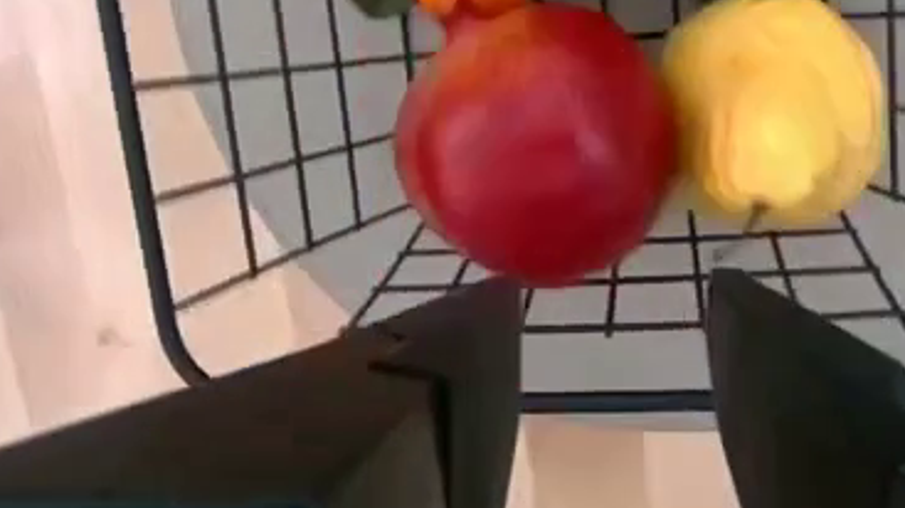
<question>Pretend the robot grabs the yellow fruit at (773, 107) and brings it to the red fruit at (531, 136). Does the gripper carry it left or right in the frame?</question>
<answer>left</answer>
<question>Is the 100 millimeters opening of the gripper wide enough for the red fruit at (531, 136)?</question>
<answer>Yes</answer>
